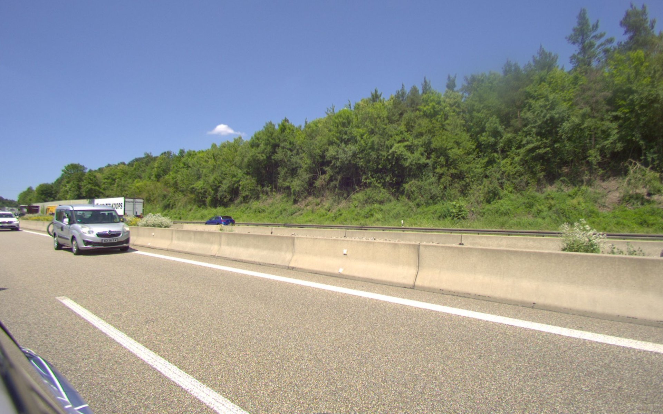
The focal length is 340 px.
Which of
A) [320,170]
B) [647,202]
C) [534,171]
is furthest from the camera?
[320,170]

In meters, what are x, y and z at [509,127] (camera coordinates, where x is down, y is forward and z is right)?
(-7.71, 34.63, 18.37)

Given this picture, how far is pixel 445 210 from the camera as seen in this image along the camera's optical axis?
32581 millimetres

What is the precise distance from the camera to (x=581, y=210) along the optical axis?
84.0 ft

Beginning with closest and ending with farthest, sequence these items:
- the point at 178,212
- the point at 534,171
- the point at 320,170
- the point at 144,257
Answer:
the point at 144,257 → the point at 534,171 → the point at 320,170 → the point at 178,212

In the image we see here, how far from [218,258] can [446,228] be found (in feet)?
77.0

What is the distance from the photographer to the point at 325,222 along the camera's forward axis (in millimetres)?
40458

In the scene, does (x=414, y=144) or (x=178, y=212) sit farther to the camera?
(x=178, y=212)

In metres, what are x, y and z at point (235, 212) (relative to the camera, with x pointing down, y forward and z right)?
(1.00, 57.63, -15.16)

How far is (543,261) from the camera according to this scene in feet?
17.1

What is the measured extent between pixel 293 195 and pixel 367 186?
12.3 metres

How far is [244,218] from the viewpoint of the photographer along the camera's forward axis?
5192cm

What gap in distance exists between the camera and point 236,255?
10330 millimetres

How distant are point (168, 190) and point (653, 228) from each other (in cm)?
8095

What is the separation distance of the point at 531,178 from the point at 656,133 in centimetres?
867

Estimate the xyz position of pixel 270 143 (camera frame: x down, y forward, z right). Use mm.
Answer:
(-9558, 54463, -8882)

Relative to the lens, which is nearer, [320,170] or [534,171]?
[534,171]

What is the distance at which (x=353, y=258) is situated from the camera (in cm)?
751

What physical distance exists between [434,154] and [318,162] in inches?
711

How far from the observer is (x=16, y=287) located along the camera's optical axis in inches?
277

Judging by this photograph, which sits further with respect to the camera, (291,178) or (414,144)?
(291,178)

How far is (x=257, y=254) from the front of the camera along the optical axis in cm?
976

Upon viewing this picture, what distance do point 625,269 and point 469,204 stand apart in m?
30.0
